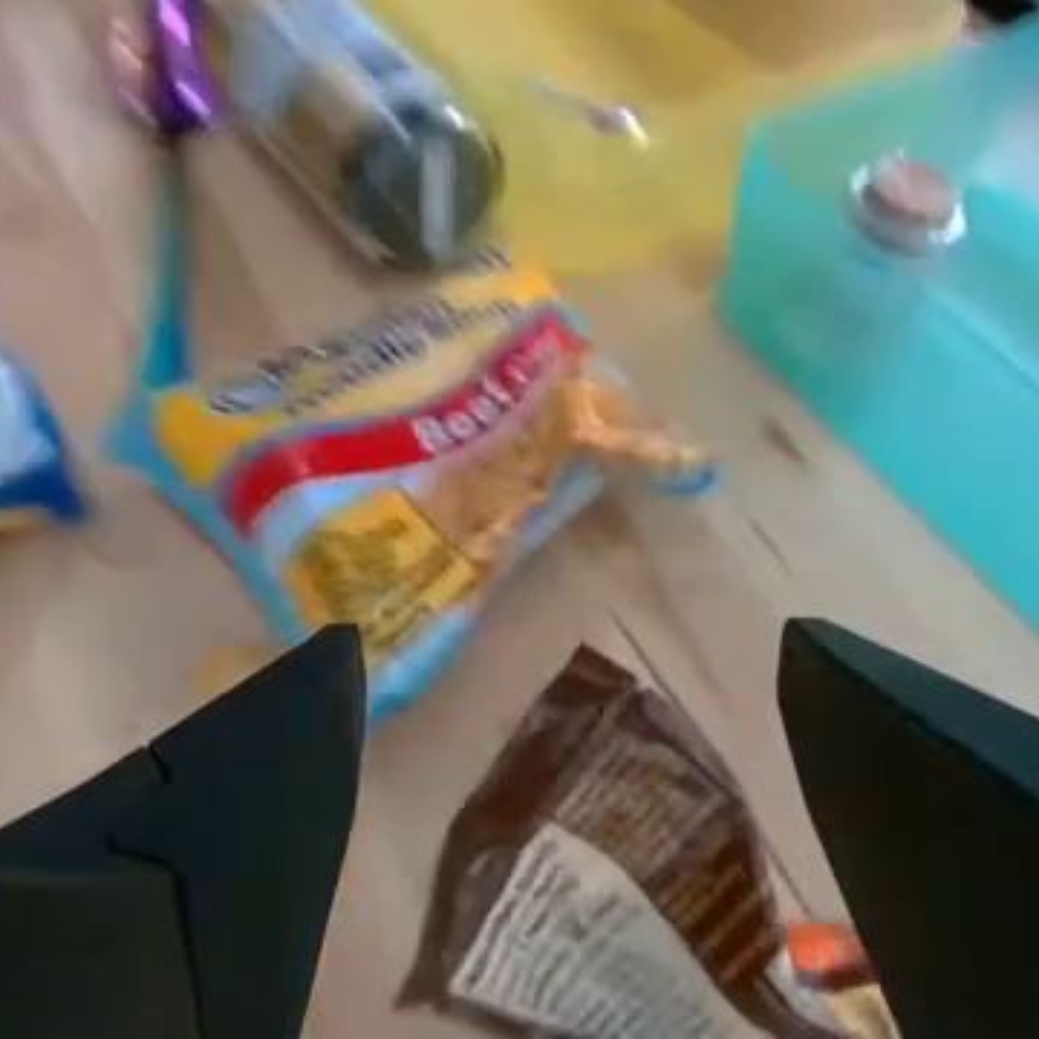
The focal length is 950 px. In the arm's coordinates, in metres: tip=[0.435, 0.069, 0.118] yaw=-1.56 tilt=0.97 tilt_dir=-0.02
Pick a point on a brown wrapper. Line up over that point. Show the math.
Brown wrapper: at (595, 847)
Spot straight below the gripper: (535, 878)
Gap right in the image ≈ 0.012 m
Gap up in the image ≈ 0.006 m
Image right, in the arm's axes = (cos(yaw), sin(yaw)) = (cos(-1.56), sin(-1.56)) = (0.011, -1.000)
Image up, in the arm's axes = (-sin(yaw), cos(yaw)) = (1.000, 0.011)
Move = gap right * image right + gap up * image up = 0.012 * (0.011, -1.000) + 0.006 * (1.000, 0.011) = (0.006, -0.012) m
Goal = tip + move = (0.435, 0.069) + (0.006, -0.012) = (0.441, 0.057) m
Length of the move = sqrt(0.006^2 + (-0.012)^2) = 0.013 m
Lined up already (within 0.02 m)? 0.013 < 0.02, so yes
